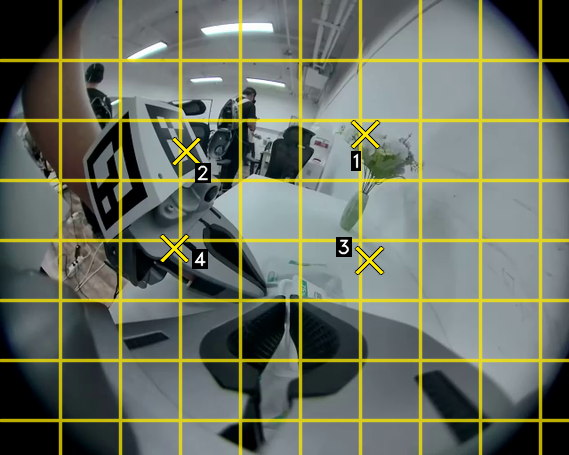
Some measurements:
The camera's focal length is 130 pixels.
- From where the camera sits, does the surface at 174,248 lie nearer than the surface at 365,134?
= Yes.
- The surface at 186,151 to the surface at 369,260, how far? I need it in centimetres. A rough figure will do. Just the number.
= 41
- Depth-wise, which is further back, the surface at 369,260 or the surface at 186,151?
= surface at 369,260
